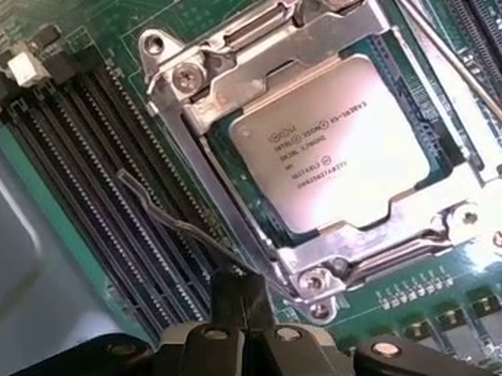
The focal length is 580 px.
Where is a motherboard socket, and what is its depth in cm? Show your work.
Position in the image: (342, 131)
Opposite edges: (256, 6), (415, 259)
Apparent size = sqrt((415 - 256)**2 + (259 - 6)**2) = 299 px
Actual size ~ 8.2 cm
Depth = focal length * actual size / apparent size = 580 * 8.2 / 299 = 15.9 cm
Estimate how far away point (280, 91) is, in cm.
15.3
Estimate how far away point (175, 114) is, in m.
0.17
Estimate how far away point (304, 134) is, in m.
0.15
